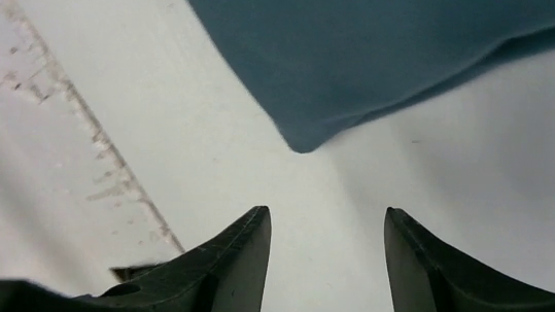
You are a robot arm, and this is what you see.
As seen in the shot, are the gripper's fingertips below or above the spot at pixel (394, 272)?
above
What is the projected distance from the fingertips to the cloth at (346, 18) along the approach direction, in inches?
3.2 inches
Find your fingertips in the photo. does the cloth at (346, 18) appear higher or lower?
higher
